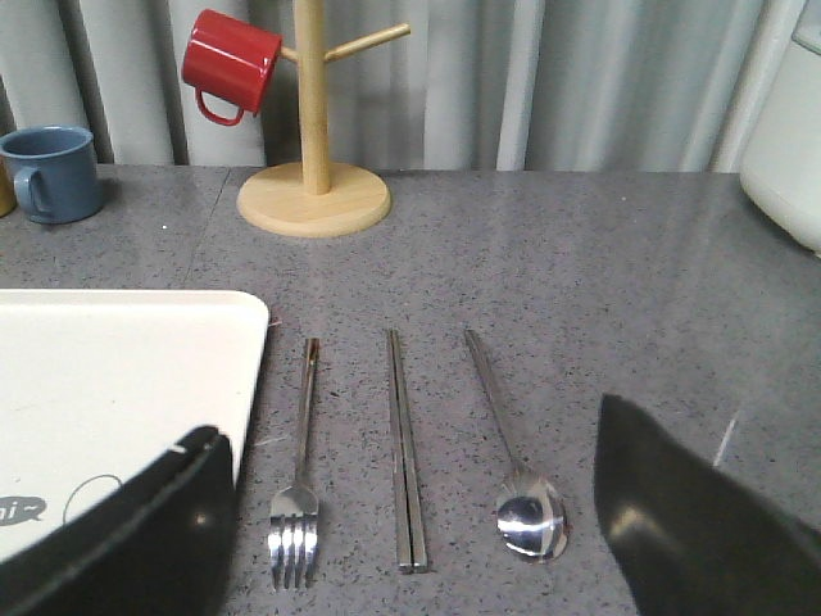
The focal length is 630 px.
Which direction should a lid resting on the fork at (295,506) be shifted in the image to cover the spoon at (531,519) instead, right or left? Right.
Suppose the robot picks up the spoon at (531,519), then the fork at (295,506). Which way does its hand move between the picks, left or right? Left.
